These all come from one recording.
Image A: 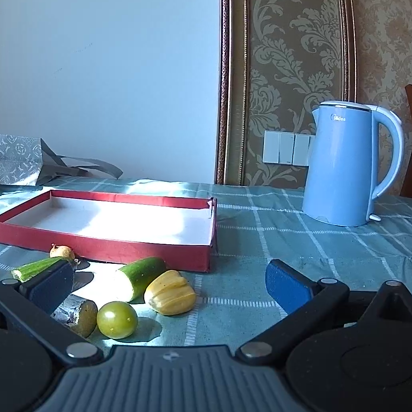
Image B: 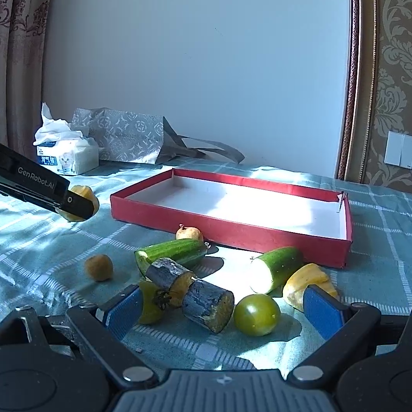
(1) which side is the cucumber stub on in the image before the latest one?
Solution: Left
